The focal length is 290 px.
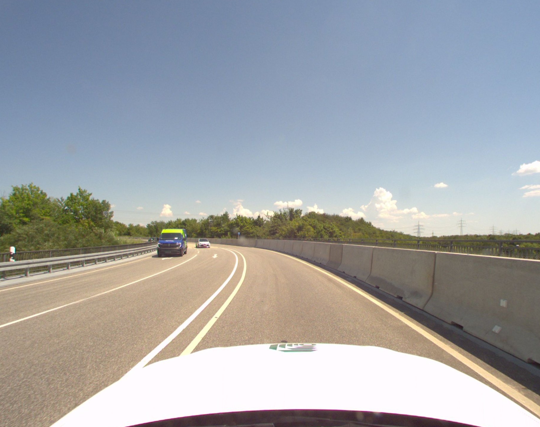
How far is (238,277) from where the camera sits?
11.1 metres

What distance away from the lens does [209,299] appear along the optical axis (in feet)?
23.2

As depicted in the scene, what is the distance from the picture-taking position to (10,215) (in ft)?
174

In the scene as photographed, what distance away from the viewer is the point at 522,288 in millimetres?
3256

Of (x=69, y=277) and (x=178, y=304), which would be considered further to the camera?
(x=69, y=277)

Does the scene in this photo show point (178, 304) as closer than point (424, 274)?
No

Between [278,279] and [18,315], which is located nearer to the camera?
[18,315]

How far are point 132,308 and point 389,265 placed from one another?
633cm

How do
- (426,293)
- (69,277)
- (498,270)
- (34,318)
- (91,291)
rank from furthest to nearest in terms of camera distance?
(69,277) → (91,291) → (34,318) → (426,293) → (498,270)

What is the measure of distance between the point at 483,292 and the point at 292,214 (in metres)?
50.4

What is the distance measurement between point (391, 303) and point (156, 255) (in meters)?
25.4

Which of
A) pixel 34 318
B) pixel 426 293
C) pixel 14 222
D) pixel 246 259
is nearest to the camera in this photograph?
pixel 426 293

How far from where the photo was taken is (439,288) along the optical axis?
5.00 metres

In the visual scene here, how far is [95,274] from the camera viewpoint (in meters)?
13.9

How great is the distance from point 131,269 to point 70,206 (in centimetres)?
5210

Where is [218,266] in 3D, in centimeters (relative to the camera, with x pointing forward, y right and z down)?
(1580, -275, 290)

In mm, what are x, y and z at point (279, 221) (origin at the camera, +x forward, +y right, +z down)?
(52329, 1922, 1467)

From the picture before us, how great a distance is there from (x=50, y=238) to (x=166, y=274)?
4462 centimetres

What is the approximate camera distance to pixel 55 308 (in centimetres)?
672

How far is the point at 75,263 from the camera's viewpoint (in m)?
16.4

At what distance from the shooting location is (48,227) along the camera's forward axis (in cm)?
4977

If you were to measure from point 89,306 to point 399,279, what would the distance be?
24.1 feet

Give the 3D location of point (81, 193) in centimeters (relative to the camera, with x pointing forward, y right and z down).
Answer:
(5917, -3636, -357)
